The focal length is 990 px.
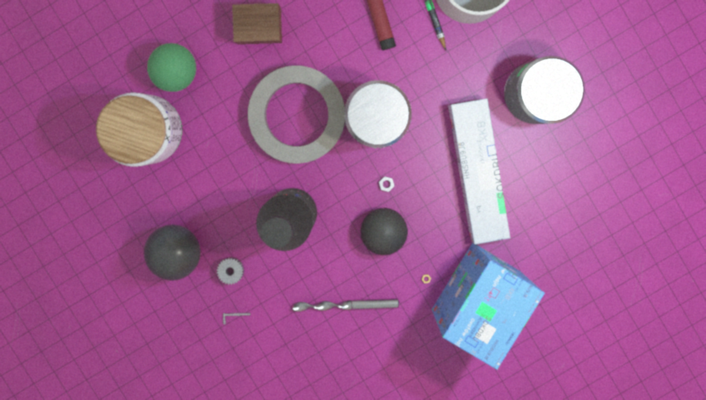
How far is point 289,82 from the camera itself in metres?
1.170

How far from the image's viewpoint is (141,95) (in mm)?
1115

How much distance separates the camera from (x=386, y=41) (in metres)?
1.171

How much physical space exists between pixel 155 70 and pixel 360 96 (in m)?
0.245

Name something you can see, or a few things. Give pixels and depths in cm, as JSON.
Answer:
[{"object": "ball", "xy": [171, 252], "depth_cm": 114.3}, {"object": "box", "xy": [485, 306], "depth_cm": 104.7}]

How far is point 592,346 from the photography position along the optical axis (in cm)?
121.5

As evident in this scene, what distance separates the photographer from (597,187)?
120.0 cm

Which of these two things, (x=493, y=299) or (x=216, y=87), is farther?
(x=216, y=87)

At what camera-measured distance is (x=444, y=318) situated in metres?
1.097

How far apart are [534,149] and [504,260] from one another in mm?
139

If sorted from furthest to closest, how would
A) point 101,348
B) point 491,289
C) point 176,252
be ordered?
point 101,348
point 176,252
point 491,289

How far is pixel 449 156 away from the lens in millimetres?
1199

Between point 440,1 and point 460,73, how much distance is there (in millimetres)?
92

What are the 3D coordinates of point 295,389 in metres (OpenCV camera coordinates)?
(-0.070, 0.233, 1.221)

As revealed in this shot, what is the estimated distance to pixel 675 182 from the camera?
1199 millimetres

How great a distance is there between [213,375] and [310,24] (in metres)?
0.444

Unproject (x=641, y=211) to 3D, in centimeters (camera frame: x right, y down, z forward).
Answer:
(35.0, 1.4, 120.2)
